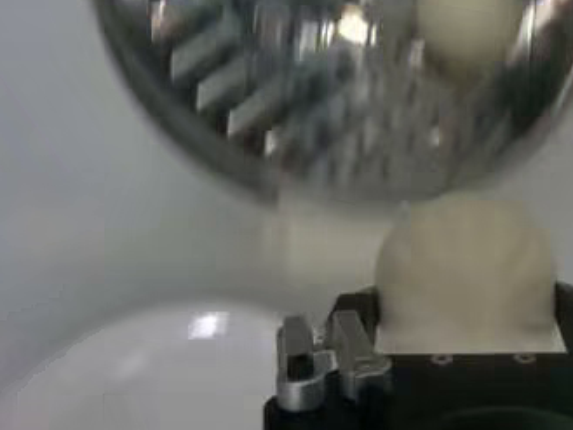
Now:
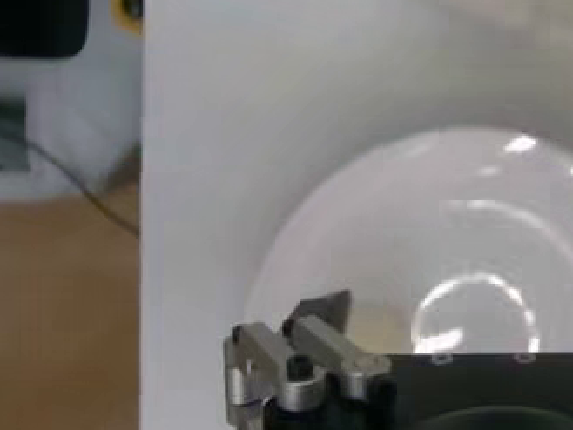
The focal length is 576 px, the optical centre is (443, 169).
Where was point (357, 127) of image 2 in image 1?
[111, 288]
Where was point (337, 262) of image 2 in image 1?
[62, 424]
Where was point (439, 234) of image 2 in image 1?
[178, 396]
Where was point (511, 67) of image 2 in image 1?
[273, 239]
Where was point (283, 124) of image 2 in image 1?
[30, 280]
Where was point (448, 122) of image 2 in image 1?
[205, 287]
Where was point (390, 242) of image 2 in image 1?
[125, 404]
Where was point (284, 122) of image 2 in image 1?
[32, 279]
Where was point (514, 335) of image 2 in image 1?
out of view
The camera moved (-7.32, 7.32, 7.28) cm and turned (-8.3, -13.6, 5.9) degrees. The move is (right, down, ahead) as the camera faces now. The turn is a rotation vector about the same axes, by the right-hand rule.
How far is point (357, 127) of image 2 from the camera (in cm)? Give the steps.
In image 1: (111, 288)
Lens distortion: small
Corrected for the turn = (111, 288) rotated by (8.3, 13.6, -5.9) degrees = (287, 219)
Shift in y = 219 - 127 = 92 px
Pixels from centre = 219 - 169 = 50 px
Depth = (focal length * move down - pixels from centre * move ahead) / shift = (576 * 7.32 - 50 * 7.28) / 92 = (4216.32 - 364) / 92 = 3852.32 / 92 = 41.9 cm
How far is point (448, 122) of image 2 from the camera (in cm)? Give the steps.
In image 1: (205, 287)
Lens distortion: small
Corrected for the turn = (205, 287) rotated by (8.3, 13.6, -5.9) degrees = (364, 212)
Shift in y = 212 - 122 = 90 px
Pixels from centre = 212 - 169 = 43 px
Depth = (focal length * move down - pixels from centre * move ahead) / shift = (576 * 7.32 - 43 * 7.28) / 90 = (4216.32 - 313.04) / 90 = 3903.28 / 90 = 43.4 cm
